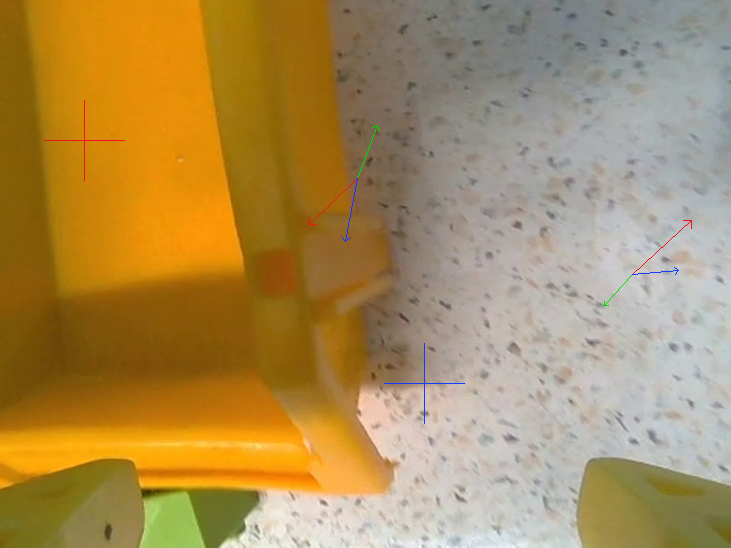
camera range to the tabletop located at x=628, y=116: 15.2 centimeters.
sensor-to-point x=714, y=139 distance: 14.7 centimeters.
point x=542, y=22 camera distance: 15.5 centimeters.
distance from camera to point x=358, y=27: 16.7 centimeters.
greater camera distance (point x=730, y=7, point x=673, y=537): Point x=730, y=7.
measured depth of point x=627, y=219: 15.4 centimeters.
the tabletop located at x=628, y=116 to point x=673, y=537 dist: 11.2 centimeters.
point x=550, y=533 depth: 16.5 centimeters.
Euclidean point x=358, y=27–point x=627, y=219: 8.7 centimeters.
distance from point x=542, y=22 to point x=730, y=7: 4.2 centimeters.
